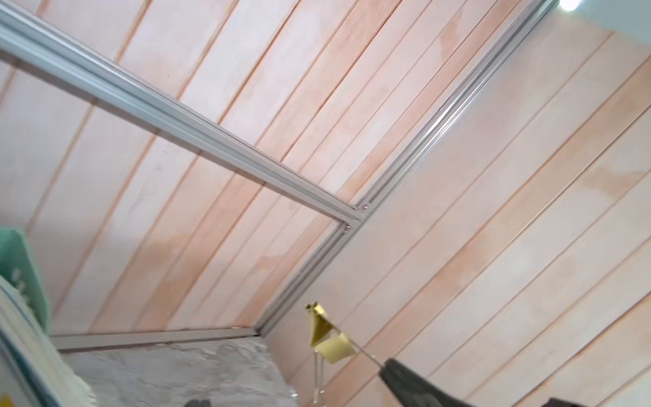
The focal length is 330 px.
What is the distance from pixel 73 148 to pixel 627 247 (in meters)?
0.800

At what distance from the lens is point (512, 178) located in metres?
0.659

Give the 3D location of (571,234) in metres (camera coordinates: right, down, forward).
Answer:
(0.423, 0.052, 0.595)

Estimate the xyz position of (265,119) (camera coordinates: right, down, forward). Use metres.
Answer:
(-0.090, -0.114, 0.494)

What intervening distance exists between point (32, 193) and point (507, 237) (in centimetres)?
73.0

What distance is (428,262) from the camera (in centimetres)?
69.7

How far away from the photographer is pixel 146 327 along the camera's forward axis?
588 mm

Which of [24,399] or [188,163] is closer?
[24,399]

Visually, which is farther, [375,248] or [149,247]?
[375,248]

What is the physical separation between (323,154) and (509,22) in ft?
1.536

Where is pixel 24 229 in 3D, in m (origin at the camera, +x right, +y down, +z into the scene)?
(-0.355, 0.028, 0.372)

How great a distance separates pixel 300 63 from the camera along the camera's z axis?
477mm

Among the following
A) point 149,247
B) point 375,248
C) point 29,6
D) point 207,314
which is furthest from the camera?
point 375,248

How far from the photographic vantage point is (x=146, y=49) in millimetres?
357

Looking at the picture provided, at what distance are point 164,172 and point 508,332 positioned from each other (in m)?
0.624

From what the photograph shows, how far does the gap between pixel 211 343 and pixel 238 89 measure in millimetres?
486

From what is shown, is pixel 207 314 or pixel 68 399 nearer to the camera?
pixel 68 399

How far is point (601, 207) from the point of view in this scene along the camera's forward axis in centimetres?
58.5

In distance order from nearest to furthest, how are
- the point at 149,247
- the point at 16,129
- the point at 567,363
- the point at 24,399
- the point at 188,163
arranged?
the point at 24,399
the point at 16,129
the point at 188,163
the point at 149,247
the point at 567,363

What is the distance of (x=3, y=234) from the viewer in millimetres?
230

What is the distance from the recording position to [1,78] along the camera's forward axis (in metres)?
0.294

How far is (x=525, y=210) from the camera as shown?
0.635m

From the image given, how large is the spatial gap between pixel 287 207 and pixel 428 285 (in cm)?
32.4
